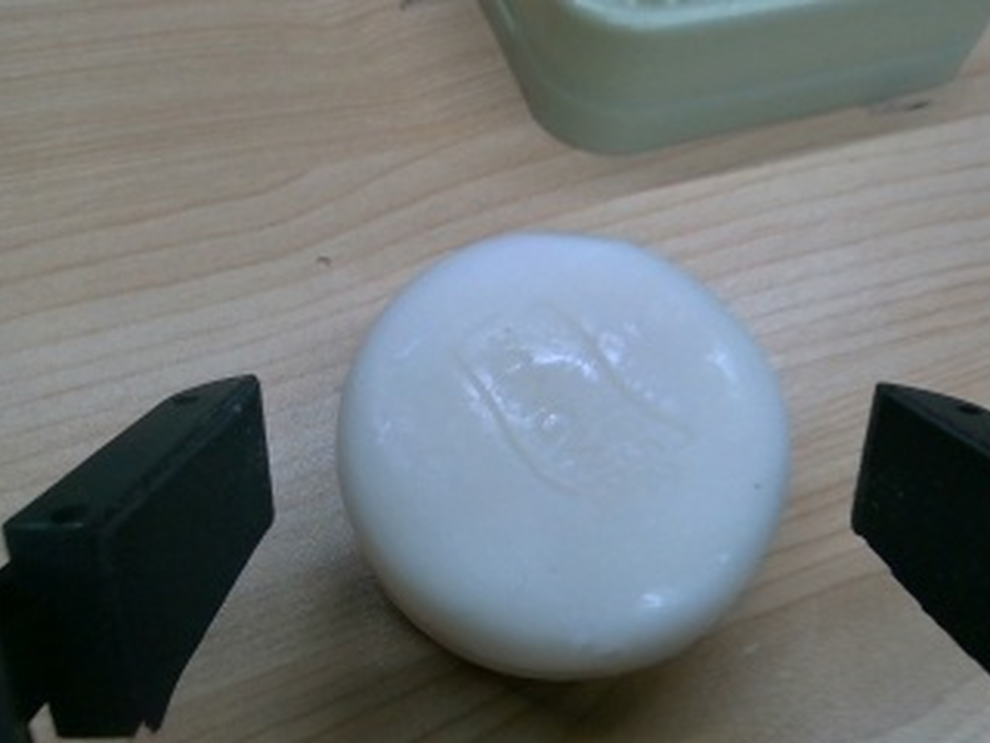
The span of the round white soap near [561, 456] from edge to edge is 0.062 meters.
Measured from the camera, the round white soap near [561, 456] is 0.089 meters away.
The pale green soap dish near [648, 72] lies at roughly 0.143 meters from the camera.
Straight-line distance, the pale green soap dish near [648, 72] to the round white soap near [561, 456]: 0.095 meters.
